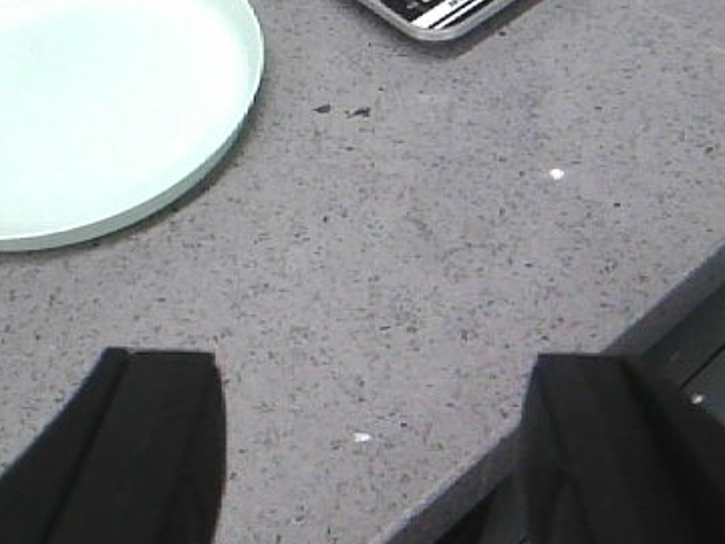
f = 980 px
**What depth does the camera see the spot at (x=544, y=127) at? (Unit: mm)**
I'd say 413 millimeters.

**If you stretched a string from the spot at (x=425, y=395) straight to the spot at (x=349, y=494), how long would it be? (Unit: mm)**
Somewhere around 43 millimeters.

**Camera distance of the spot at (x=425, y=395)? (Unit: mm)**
The camera is 343 millimeters from the spot at (x=425, y=395).

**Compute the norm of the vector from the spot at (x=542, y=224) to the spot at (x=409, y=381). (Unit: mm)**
Approximately 86 millimeters.

